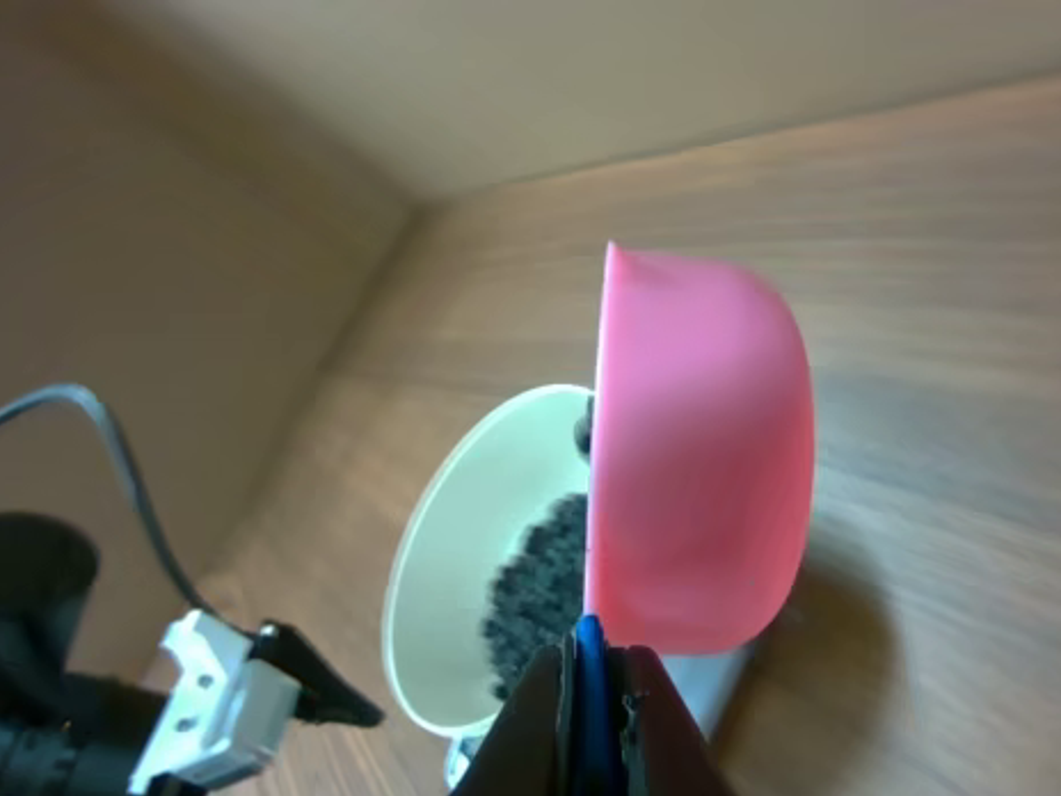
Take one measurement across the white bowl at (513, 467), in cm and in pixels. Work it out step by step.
Real size ~ 16.6 cm
Edges: (412, 719), (544, 387)
Apparent size = sqrt((544 - 412)**2 + (719 - 387)**2) = 357 px
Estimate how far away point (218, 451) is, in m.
0.95
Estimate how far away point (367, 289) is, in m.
1.03
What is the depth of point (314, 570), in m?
0.73
